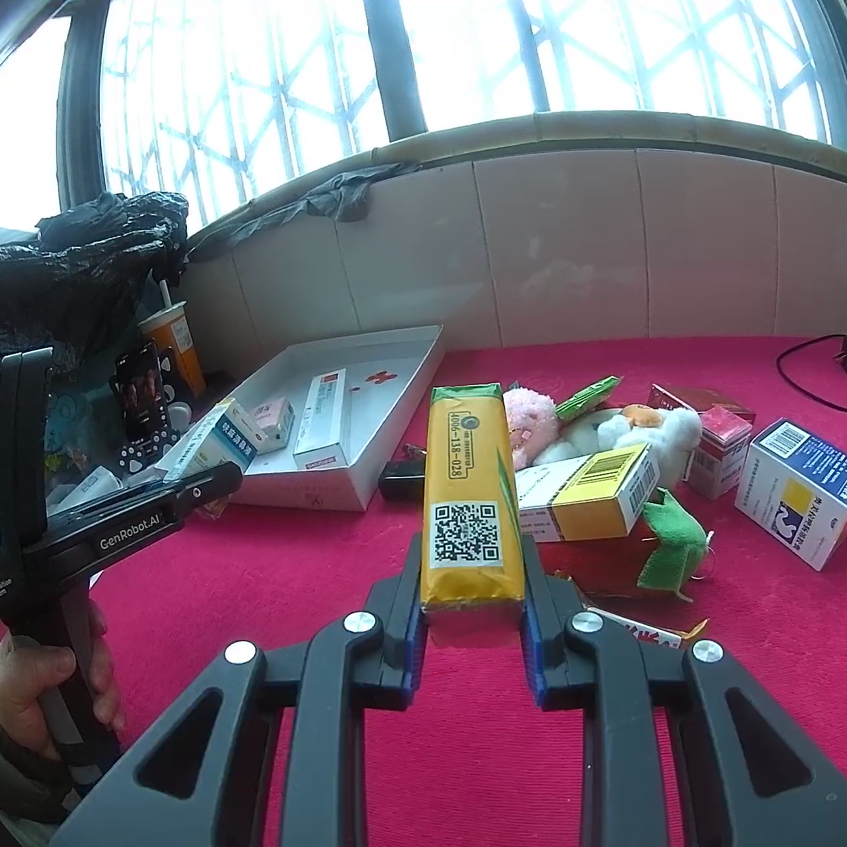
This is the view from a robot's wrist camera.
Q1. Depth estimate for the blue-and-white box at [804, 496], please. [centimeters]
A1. The z-distance from the camera to the blue-and-white box at [804, 496] is 16.5 centimetres.

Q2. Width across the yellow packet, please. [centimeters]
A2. The estimated width of the yellow packet is 2.4 centimetres.

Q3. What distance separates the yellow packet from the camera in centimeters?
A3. Seen from the camera, the yellow packet lies at a depth of 10.4 centimetres.

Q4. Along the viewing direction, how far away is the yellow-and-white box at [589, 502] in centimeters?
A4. The yellow-and-white box at [589, 502] has a depth from the camera of 16.6 centimetres.

